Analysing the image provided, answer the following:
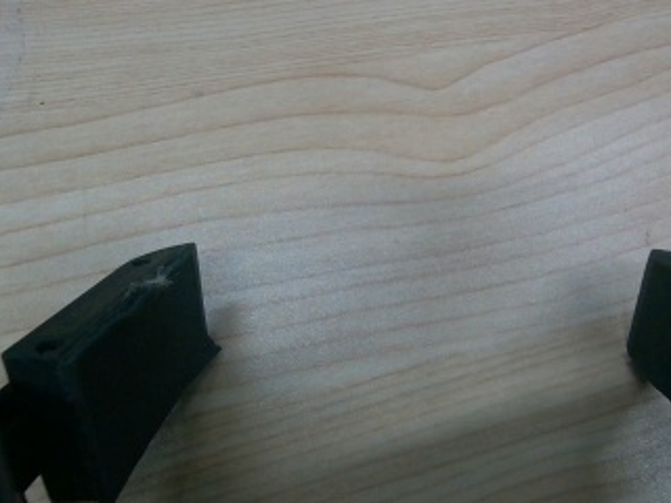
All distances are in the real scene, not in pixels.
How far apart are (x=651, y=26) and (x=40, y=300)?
184 mm

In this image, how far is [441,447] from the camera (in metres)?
0.087

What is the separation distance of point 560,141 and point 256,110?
0.271ft

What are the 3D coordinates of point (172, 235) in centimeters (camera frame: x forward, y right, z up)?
(11.2, -3.8, 0.4)

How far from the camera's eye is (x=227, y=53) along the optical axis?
13.7 centimetres

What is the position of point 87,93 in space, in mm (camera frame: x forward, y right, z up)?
(134, -69, 44)

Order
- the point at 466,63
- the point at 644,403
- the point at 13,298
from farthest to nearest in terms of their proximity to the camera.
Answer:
the point at 466,63 → the point at 13,298 → the point at 644,403

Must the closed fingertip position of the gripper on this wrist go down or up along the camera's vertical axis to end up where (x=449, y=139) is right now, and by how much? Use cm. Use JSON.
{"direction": "up", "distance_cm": 3.7}

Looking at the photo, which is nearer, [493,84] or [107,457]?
[107,457]

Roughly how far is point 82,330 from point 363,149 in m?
0.078

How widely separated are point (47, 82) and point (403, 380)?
12.9 centimetres

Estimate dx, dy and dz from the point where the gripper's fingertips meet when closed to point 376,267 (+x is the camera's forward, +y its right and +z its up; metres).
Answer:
(-0.008, -0.010, 0.004)

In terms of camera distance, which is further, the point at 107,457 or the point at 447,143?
the point at 447,143

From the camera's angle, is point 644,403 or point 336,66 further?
point 336,66

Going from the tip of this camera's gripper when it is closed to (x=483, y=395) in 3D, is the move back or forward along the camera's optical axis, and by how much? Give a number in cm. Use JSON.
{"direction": "back", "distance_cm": 2.1}

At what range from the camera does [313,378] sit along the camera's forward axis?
0.312ft

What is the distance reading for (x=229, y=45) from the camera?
0.139 meters

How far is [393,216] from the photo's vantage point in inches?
4.32

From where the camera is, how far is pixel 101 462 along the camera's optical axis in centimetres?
6.4

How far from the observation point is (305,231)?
0.361 feet

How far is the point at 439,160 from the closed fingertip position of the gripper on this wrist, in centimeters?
3.2

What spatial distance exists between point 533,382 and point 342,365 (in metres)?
0.040

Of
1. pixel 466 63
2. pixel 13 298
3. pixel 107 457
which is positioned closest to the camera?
pixel 107 457

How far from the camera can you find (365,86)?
0.128 metres

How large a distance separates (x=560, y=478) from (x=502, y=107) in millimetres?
92

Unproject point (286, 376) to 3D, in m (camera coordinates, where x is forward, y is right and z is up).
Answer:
(0.096, -0.010, -0.026)

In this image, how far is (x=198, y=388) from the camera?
3.79 inches
